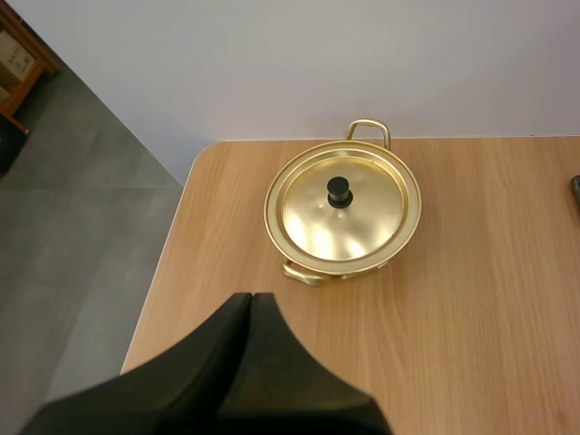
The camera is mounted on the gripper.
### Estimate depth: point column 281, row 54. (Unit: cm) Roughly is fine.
42 cm

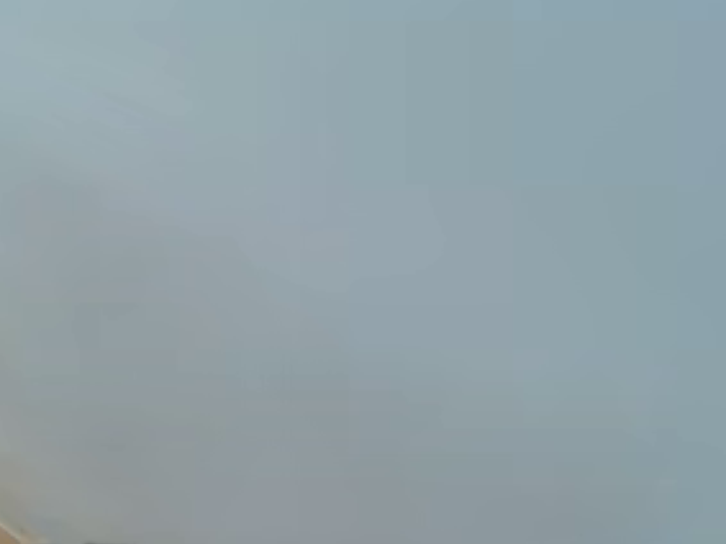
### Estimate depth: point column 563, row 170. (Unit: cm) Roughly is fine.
30 cm

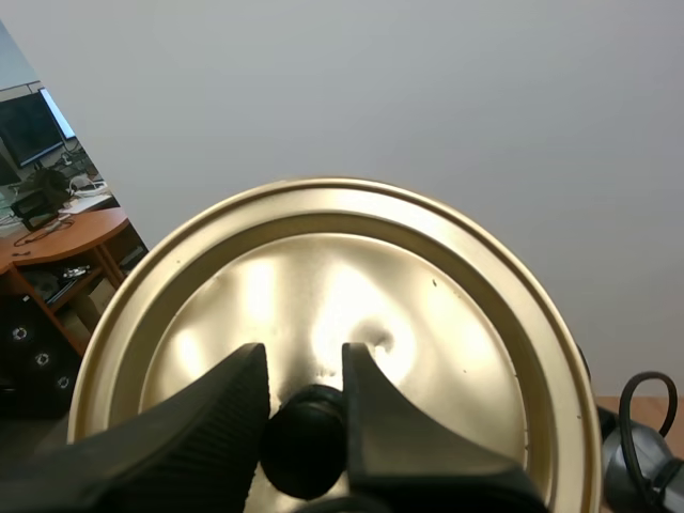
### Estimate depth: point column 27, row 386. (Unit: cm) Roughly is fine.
201 cm

